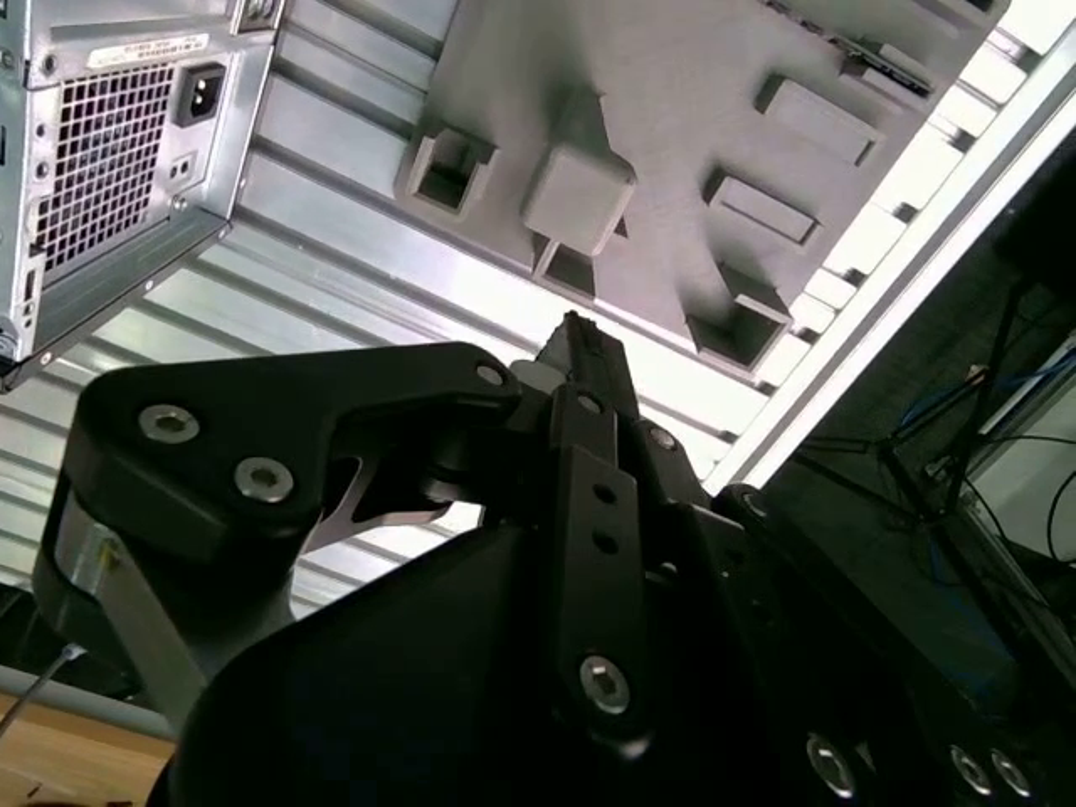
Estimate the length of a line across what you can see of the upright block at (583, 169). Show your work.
True span ≈ 2.8 cm
Edge pixels: (546, 153), (632, 191)
Apparent span = √((632 - 546)² + (191 - 153)²) = 94 px
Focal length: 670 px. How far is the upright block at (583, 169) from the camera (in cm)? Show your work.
Depth = focal length × true span / apparent span = 670 × 2.8 / 94 = 20.0 cm
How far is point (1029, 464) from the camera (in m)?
1.258
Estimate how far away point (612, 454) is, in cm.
11.1
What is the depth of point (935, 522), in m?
1.070
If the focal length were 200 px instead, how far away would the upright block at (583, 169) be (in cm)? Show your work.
Depth = focal length × true span / apparent span = 200 × 2.8 / 94 = 6.0 cm
